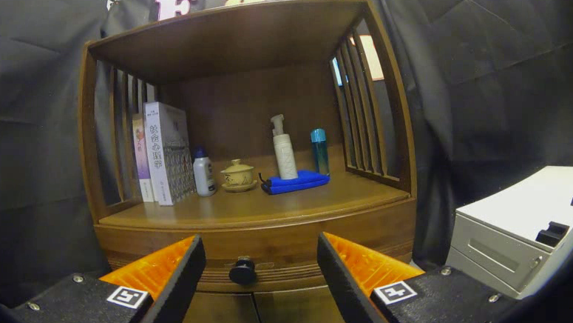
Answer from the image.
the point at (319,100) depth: 27 inches
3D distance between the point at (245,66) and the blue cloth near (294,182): 15 inches
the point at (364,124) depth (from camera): 19 inches
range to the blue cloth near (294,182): 20 inches
